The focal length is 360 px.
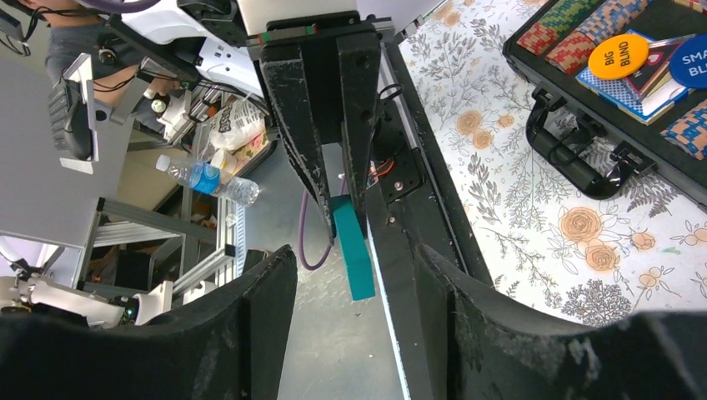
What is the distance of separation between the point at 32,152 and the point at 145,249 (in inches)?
34.37

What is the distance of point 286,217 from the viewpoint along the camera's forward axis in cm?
75.6

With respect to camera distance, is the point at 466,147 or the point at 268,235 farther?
the point at 268,235

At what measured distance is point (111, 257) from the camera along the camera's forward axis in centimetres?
231.3

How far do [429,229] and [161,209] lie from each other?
2.888 meters

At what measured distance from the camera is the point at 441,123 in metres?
0.568

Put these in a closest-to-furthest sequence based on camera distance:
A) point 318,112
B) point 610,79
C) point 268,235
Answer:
1. point 318,112
2. point 610,79
3. point 268,235

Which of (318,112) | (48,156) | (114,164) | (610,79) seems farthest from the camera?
(114,164)

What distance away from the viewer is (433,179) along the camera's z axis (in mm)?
542

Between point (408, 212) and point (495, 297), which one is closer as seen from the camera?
point (495, 297)

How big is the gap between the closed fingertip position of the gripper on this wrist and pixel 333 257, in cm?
48.0

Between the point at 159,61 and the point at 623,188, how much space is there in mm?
582

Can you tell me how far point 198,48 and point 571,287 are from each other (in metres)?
0.541

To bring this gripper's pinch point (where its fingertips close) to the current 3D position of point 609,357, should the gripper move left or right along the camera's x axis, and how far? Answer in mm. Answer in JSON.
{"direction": "right", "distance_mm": 27}

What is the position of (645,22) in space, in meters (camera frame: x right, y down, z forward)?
(0.296, -0.186, 0.366)

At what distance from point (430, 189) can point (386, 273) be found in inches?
5.57

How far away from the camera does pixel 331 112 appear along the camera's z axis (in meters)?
0.231

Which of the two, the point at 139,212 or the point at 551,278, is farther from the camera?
the point at 139,212

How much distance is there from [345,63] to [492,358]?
0.530 ft

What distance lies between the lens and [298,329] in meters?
0.624

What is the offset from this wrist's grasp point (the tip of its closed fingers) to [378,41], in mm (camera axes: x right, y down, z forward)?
(12, -102, 35)

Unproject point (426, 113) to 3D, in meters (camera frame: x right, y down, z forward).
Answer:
(0.115, -0.149, 0.594)

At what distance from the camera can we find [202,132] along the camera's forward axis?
1.003 m

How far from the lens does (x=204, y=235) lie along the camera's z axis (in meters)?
2.577

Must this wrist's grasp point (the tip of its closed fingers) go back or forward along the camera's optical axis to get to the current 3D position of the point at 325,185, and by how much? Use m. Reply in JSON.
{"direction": "forward", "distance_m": 0.072}

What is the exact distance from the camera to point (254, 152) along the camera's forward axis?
893 mm

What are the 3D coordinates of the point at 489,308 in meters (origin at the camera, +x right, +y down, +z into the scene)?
(0.029, 0.023, 0.077)
